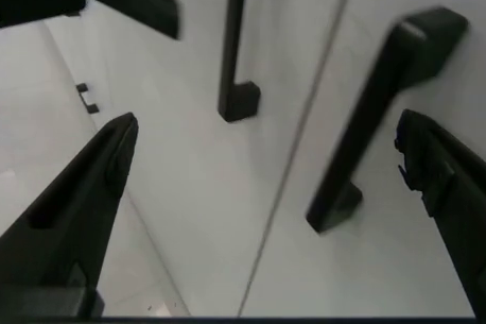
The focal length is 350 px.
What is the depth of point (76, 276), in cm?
7.7
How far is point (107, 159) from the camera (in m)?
0.097
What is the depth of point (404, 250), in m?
0.130
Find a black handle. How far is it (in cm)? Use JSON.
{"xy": [423, 37], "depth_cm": 7.6}
